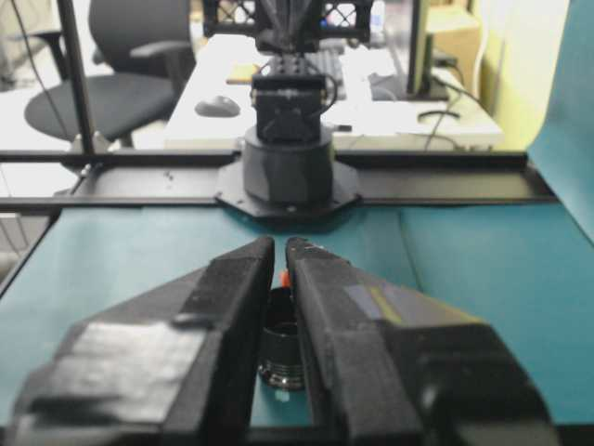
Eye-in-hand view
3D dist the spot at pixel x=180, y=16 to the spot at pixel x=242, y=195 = 58 inches.
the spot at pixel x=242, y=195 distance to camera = 29 inches.
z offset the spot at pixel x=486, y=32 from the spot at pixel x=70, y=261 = 54 inches.
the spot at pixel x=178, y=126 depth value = 46 inches.
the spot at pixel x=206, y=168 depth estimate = 36 inches.
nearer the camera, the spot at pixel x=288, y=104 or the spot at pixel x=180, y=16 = The spot at pixel x=288, y=104.
